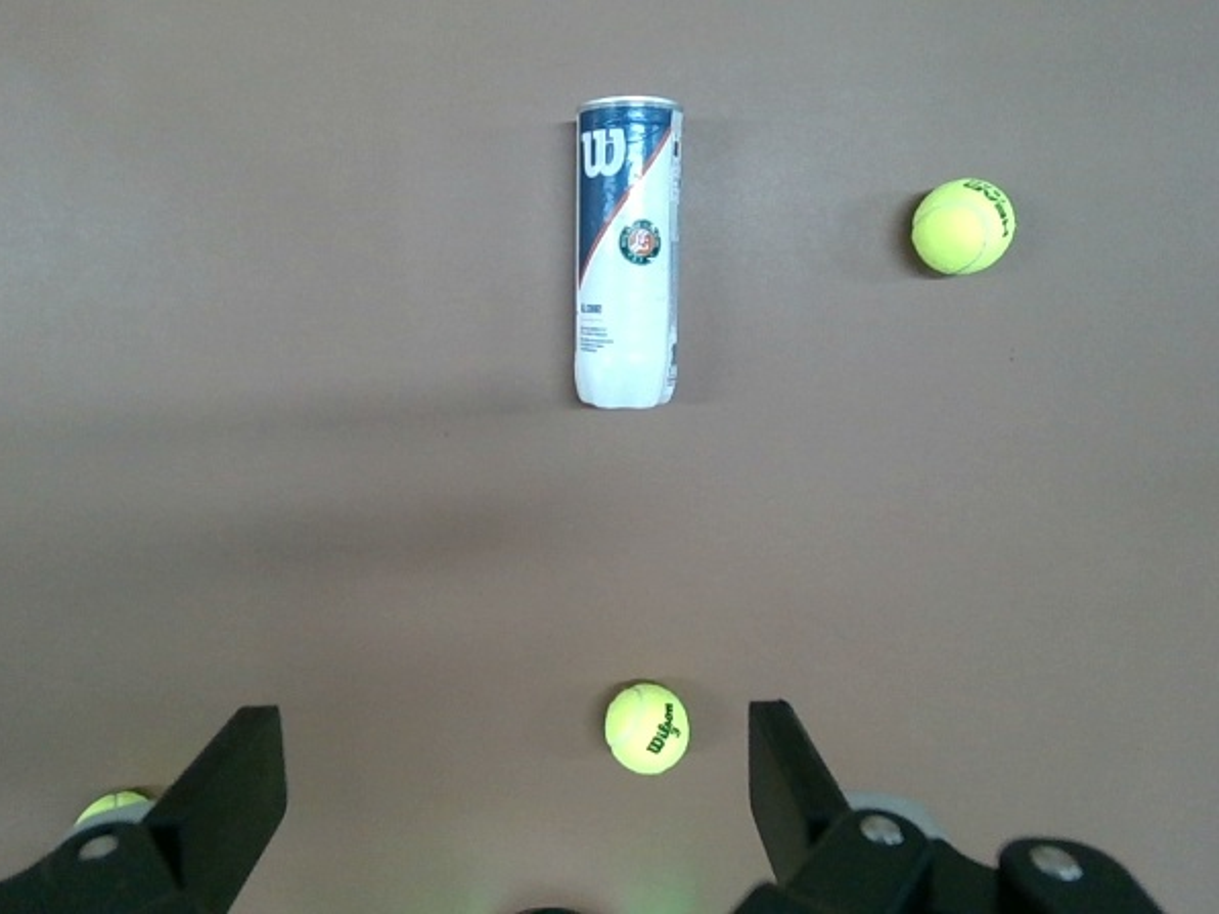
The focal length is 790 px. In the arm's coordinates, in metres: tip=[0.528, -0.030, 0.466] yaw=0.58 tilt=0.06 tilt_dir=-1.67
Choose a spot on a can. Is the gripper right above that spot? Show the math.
Can: pixel (630, 135)
Spot straight below the gripper: (573, 403)
Offset right in the image: about 0.043 m
Offset up in the image: about 0.190 m
Image right, in the arm's axes = (cos(yaw), sin(yaw)) = (cos(0.58), sin(0.58)) = (0.836, 0.548)
Image up, in the arm's axes = (-sin(yaw), cos(yaw)) = (-0.548, 0.836)
Move = offset right * image right + offset up * image up = 0.043 * (0.836, 0.548) + 0.190 * (-0.548, 0.836) = (-0.068, 0.182) m
Target = tip + move = (0.528, -0.030) + (-0.068, 0.182) = (0.460, 0.152) m
Distance to move = sqrt((-0.068)^2 + 0.182^2) = 0.194 m
Lined up (within 0.02 m)? 0.194 >= 0.02, so no
